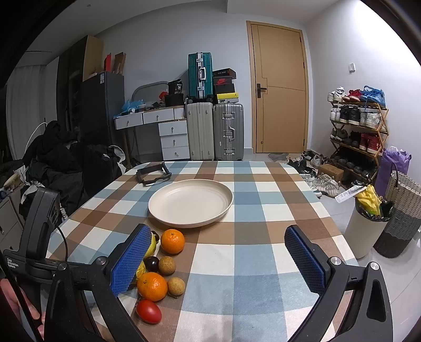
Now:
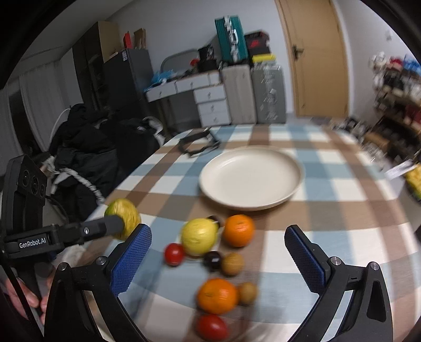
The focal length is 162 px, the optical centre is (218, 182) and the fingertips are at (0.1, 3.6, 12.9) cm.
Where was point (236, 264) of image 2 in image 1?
[168, 266]
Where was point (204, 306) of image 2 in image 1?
[141, 291]
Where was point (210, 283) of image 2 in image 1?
[145, 274]
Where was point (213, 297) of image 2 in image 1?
[146, 283]
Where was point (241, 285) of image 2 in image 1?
[171, 278]
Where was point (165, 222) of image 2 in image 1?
[119, 235]
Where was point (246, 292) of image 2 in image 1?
[175, 285]
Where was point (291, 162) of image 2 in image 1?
[225, 192]
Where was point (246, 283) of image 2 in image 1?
[174, 277]
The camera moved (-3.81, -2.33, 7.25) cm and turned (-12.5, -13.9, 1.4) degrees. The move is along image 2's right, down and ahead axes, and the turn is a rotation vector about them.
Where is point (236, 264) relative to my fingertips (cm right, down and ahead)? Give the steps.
In image 1: (168, 266)
Lens distortion: too large to triangulate
Depth by eye ~ 17.3 cm
Right of the camera ~ 2.1 cm
Down from the camera ~ 9.8 cm
Offset = (right, down, depth) - fingertips = (2.1, 9.8, 17.3) - (0.1, 3.6, 12.9) = (2.0, 6.2, 4.4) cm
Would the fingertips close on that exact spot? no
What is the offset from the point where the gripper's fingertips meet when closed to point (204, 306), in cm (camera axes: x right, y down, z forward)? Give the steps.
In image 1: (141, 291)
Lens distortion: significant, but it mostly cancels in the depth
With the camera's turn undone = (141, 291) rotated by (12.5, 13.9, -1.4) degrees = (192, 241)
Disparity in y = 241 - 306 = -65 px
Pixels from centre = 241 - 182 = 59 px
Depth = (focal length * move down - pixels from centre * move ahead) / disparity = (162 * (-2.33) - 59 * 7.25) / (-65) = (-377.46 - 427.75) / (-65) = -805.21 / (-65) = 12.4 cm
Right of the camera ~ -1.3 cm
Down from the camera ~ 12.2 cm
Offset = (right, down, depth) - fingertips = (-1.3, 12.2, 12.4) - (0.1, 3.6, 12.9) = (-1.4, 8.6, -0.5) cm
Would the fingertips close on that exact spot? no
